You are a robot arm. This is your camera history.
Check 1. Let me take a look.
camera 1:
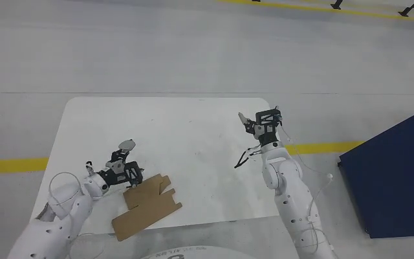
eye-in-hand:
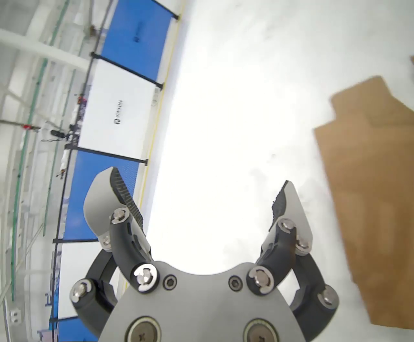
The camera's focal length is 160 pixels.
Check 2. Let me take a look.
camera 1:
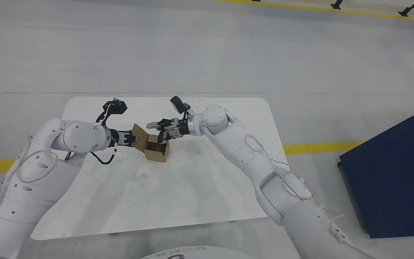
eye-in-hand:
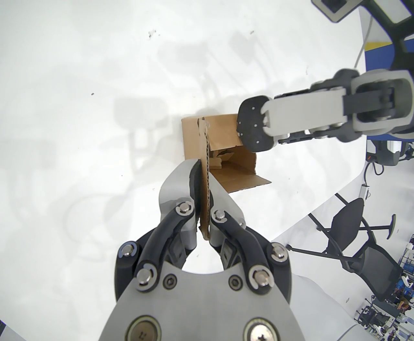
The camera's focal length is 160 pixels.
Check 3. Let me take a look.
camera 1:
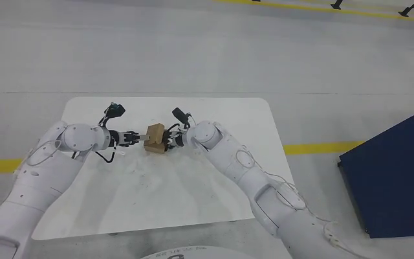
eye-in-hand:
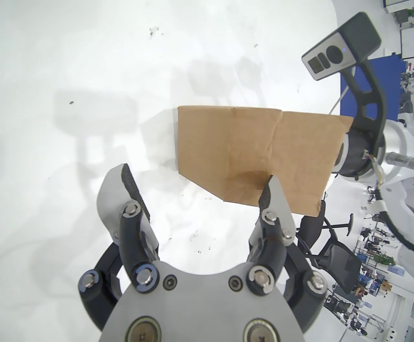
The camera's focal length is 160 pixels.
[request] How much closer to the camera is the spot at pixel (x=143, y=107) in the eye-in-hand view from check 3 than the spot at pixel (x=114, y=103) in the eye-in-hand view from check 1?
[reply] 2.28 m.
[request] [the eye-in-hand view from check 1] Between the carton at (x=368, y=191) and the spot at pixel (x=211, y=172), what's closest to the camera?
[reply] The carton at (x=368, y=191).
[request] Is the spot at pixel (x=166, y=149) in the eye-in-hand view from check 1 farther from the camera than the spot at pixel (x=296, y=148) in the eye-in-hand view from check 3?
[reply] Yep.
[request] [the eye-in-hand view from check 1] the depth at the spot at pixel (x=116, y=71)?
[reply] 2.41 m.
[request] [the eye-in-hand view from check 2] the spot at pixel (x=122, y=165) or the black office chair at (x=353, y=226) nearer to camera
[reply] The spot at pixel (x=122, y=165).
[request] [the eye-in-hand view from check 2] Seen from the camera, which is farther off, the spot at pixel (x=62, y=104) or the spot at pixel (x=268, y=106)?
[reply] The spot at pixel (x=62, y=104).
